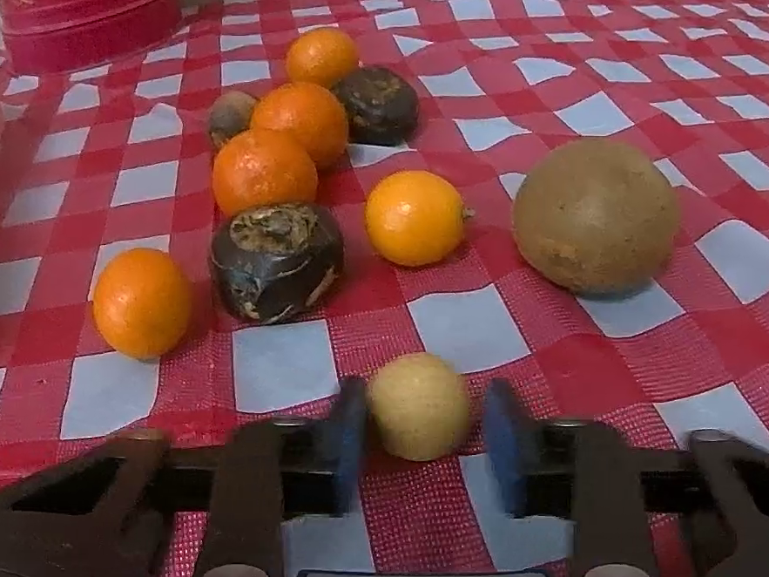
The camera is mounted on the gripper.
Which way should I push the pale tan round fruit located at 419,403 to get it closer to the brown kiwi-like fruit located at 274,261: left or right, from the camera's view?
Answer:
Left.
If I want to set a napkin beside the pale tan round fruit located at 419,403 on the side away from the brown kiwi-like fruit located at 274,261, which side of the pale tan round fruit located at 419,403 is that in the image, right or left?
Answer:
Right.
